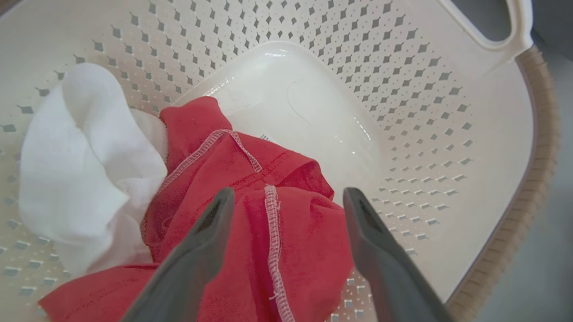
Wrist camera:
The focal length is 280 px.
### Need to know if the basket floor located at (288, 107) is further from the camera than the red cloth located at (270, 242).
yes

### Point (14, 29) is how far from the camera? Answer in a sentence.
That's 116 mm.

### How far does the camera sit from point (496, 189)? Tell me briefly.
Somewhere near 139 mm.

### For point (171, 12) and point (502, 155), which is farther from the camera? Answer in a sentence.
Point (171, 12) is more distant.

### Which one is less deep in the scene, point (172, 170) or point (5, 49)? Answer in a sentence.
Point (5, 49) is in front.

### distance camera point (394, 225)
Tell me briefly.
Depth: 178 mm.

### Estimate the real-world distance between the red cloth located at (270, 242) and point (14, 29). Tell me briefly.
152 mm or so.

